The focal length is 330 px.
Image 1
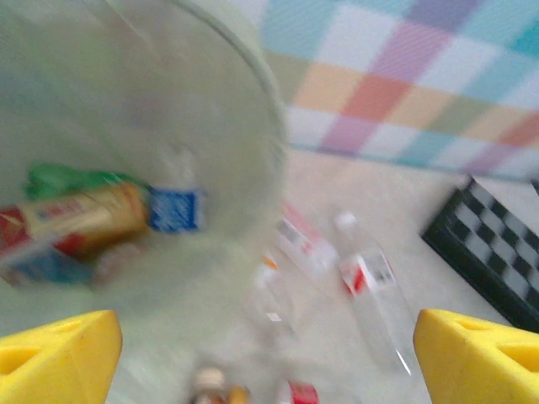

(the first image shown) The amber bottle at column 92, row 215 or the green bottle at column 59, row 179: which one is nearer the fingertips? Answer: the amber bottle
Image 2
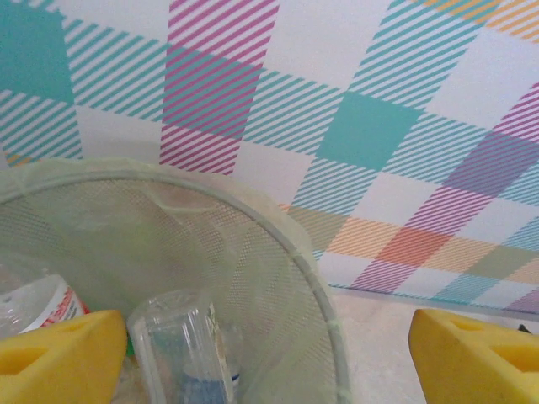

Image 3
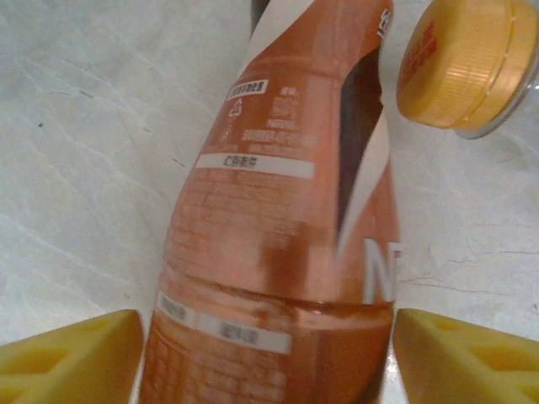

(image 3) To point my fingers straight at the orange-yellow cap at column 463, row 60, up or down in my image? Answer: up
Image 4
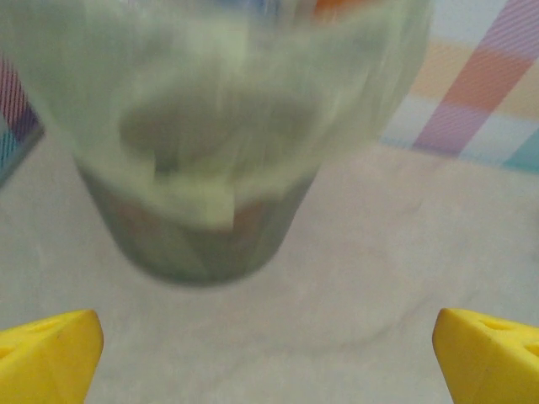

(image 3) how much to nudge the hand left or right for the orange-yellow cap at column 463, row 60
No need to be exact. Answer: 40 mm right
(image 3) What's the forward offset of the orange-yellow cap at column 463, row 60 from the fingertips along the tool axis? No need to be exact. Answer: 5 mm
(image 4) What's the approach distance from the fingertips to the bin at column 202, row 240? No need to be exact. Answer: 143 mm
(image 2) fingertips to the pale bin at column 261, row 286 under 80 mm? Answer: no
